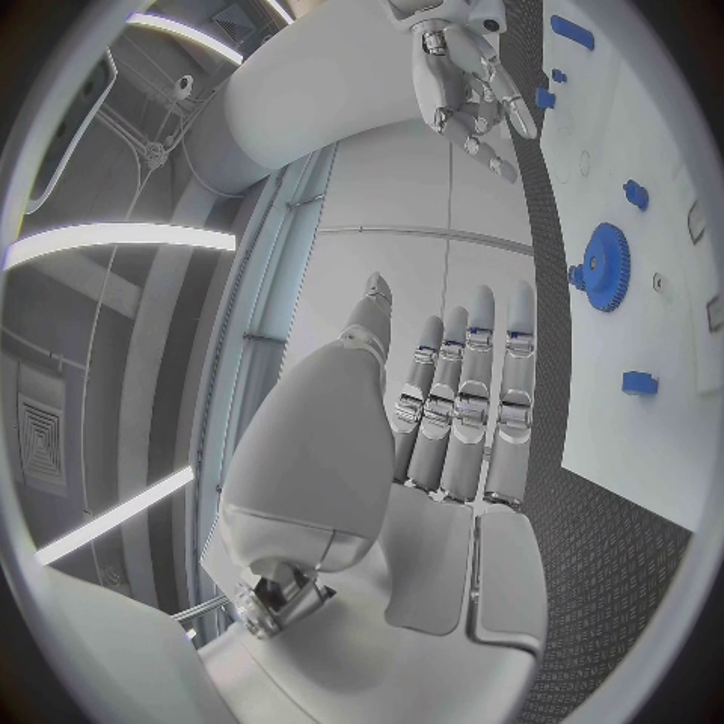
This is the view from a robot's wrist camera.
estimated depth of the spot at pixel <186, 353> = 1.4 m
line length the spot at pixel <303, 162> to the spot at pixel <186, 353> = 2.0 m
the spot at pixel <305, 192> depth (from camera) = 1.8 m
camera depth of the spot at pixel <305, 208> = 1.8 m
the spot at pixel <303, 162> depth (from camera) = 1.8 m
more distant of the spot at pixel <208, 263> / the spot at pixel <312, 332> = the spot at pixel <208, 263>
the spot at pixel <208, 263> to the spot at pixel <305, 208> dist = 1.0 m
the spot at pixel <211, 303> distance from viewpoint = 1.4 m
